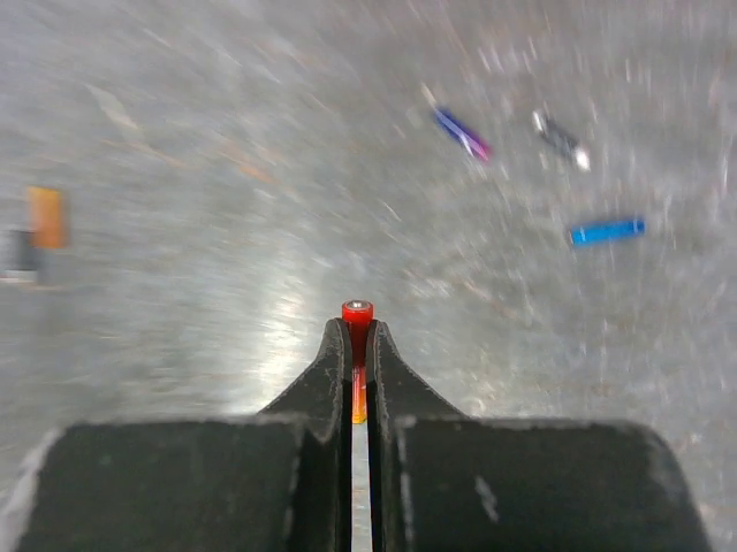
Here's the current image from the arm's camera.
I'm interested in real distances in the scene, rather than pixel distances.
Work out how far the point at (126, 300) is from the point at (518, 284). Roughly is fine.
=> 267 millimeters.
Which of the point at (513, 518) and the point at (518, 284) is at the front, depth-wise?
=> The point at (513, 518).
how far is the point at (560, 101) from the point at (513, 518) in real life
Roughly is fine.
=> 308 millimeters.
depth of the point at (659, 460)
Roughly is fine.
=> 33 millimeters.
What distance separates the point at (263, 40) from the camera? Roughly is fine.
=> 313 millimeters.
Can you measure the point at (480, 388) to the point at (659, 460)? Roughly is fine.
=> 260 millimeters.
what depth is the point at (480, 388) at
Roughly is fine.
=> 282 millimeters.
Give me the depth of the point at (126, 300). Roughly is fine.
=> 314 millimeters.
